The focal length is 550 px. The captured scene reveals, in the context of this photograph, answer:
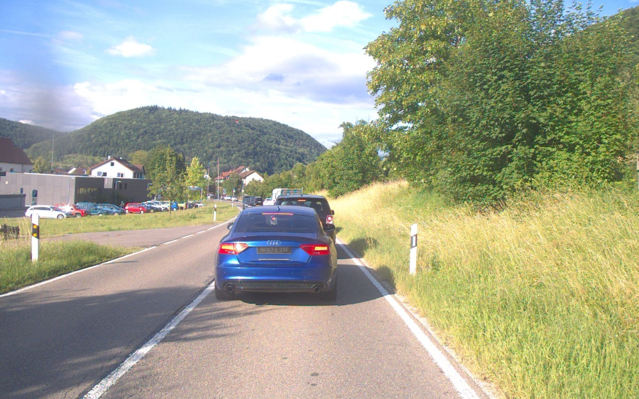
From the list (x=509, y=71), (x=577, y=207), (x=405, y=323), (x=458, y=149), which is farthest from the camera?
(x=458, y=149)

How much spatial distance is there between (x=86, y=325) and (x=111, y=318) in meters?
0.47

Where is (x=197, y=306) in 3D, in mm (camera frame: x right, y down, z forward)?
(-1706, 1439, 7728)

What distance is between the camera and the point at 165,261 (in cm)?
1303

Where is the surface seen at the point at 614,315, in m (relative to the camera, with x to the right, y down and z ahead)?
(3.37, 1.27, 6.25)

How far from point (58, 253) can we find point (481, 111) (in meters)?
13.6

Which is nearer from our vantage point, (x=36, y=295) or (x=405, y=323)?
(x=405, y=323)

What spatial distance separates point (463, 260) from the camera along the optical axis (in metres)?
10.7

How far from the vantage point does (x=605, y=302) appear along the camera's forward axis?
6.50 metres

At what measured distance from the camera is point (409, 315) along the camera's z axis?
734cm

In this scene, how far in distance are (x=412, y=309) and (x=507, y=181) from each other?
1064 cm

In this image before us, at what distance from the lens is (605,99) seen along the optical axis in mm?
16260

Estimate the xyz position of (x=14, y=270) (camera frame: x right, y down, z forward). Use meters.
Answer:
(-5.34, 1.19, 9.71)

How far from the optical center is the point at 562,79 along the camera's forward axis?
16.6 m

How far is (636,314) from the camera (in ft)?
18.6

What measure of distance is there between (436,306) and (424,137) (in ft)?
59.8

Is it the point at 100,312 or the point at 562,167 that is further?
the point at 562,167

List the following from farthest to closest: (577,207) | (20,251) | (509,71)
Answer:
(509,71), (20,251), (577,207)

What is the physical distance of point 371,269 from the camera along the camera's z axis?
40.0 feet

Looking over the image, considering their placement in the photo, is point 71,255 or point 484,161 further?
point 484,161

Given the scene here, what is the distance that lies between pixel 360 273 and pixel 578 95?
33.2ft

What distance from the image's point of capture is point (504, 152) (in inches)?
712

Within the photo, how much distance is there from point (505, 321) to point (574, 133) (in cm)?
1263
